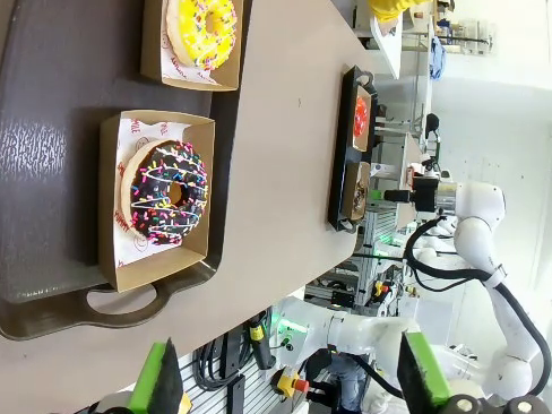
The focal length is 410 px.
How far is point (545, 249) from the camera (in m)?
3.975
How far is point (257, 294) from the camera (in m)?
0.632
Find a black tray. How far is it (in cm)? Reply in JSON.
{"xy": [69, 71], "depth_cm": 26.8}
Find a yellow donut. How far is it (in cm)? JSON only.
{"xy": [200, 10], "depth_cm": 33.9}
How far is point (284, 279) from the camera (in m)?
0.730
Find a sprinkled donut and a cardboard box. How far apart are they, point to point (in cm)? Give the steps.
Sprinkled donut: at (165, 163), depth ≈ 33.4 cm
Cardboard box: at (145, 270), depth ≈ 34.9 cm
Gap across the image ≈ 9.7 cm
Depth gap = 34.9 - 33.4 = 1.5 cm
Distance = sqrt(gap across the image^2 + depth gap^2) = sqrt(9.7^2 + 1.5^2) = 9.8 cm
